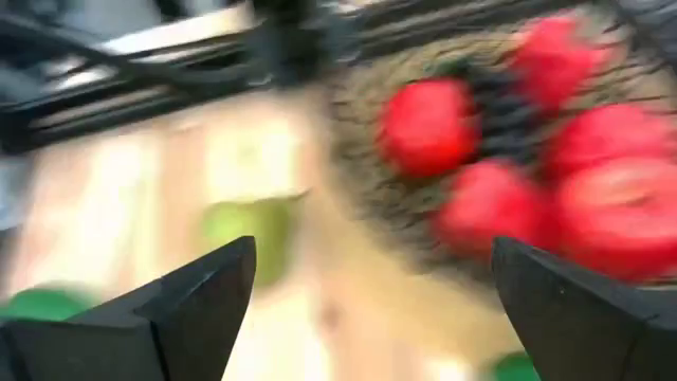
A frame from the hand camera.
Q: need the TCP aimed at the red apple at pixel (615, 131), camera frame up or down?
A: up
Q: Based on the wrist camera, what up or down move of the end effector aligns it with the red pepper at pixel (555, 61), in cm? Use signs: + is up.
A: 6
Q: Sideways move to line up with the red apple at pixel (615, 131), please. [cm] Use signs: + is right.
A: 18
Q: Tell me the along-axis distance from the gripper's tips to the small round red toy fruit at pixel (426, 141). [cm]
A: 17
